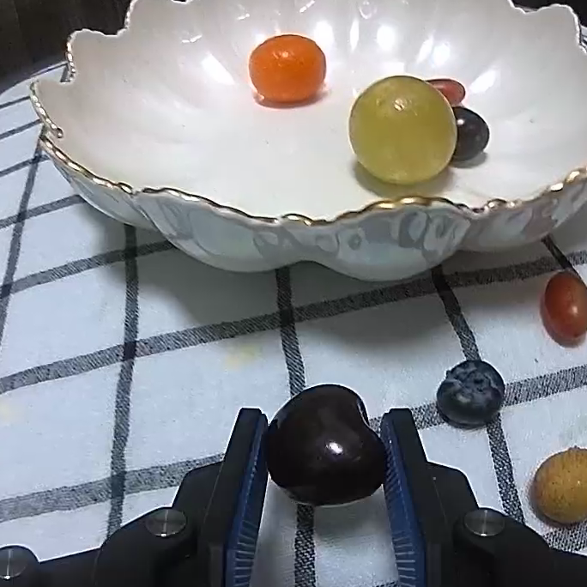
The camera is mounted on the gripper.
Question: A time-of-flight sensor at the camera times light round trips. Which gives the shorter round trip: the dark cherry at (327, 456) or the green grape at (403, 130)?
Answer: the dark cherry

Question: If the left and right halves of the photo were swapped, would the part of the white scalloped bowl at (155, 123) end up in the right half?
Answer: yes

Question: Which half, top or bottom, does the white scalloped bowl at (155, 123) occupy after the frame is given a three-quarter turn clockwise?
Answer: bottom

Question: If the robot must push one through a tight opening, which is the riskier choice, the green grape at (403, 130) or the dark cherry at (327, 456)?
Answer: the green grape

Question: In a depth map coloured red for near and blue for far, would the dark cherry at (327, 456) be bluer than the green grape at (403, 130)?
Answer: no

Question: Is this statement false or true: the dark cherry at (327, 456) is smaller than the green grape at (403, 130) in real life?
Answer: true

